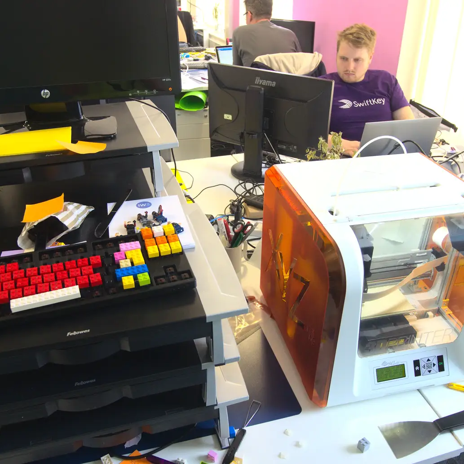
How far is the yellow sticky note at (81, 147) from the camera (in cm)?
93.6
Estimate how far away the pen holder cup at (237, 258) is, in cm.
126.1
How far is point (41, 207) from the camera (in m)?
0.959
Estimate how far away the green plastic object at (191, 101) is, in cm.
311.3
